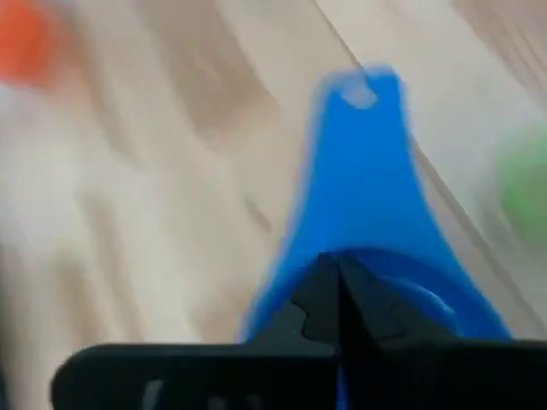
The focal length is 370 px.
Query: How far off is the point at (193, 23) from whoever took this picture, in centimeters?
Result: 24.1 centimeters
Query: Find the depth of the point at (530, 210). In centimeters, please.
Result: 13.2 centimeters
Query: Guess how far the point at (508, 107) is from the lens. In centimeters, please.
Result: 14.2 centimeters
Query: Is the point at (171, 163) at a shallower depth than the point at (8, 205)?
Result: yes
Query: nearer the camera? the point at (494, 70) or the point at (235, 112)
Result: the point at (494, 70)
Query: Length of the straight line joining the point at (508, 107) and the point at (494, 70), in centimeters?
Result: 1.8 centimeters
